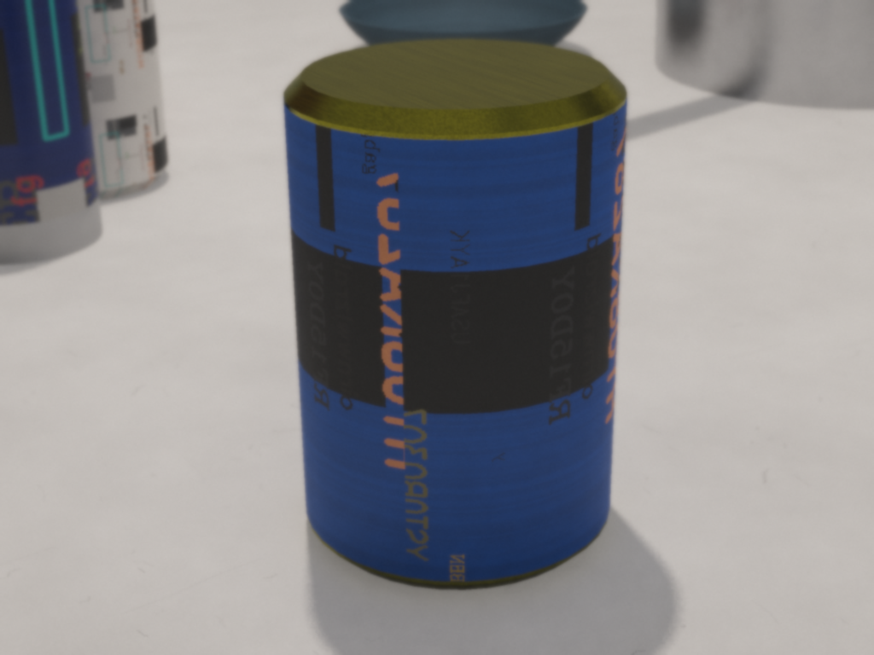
How far from the spot at pixel (445, 171) is the bowl at (463, 20) (metres)? Leave out the unit. Answer: 0.61
Is the bowl at (463, 20) more distant from the camera than 2 m? Yes or no? Answer: no
Kindly provide the distance between the spot at pixel (375, 385) and the spot at pixel (398, 308). In metres, please. Leave out the unit. Answer: 0.02
what is distance of the spot at pixel (54, 78) to the camera
In metres, please. Leave out the unit. Answer: 0.49
Measure the can at (457, 304) to the spot at pixel (786, 565), straight line. In metres, please. Leave out the unit. Answer: 0.10
The can at (457, 304) is how far from the camera (metres)? Leave out the unit. Answer: 0.28
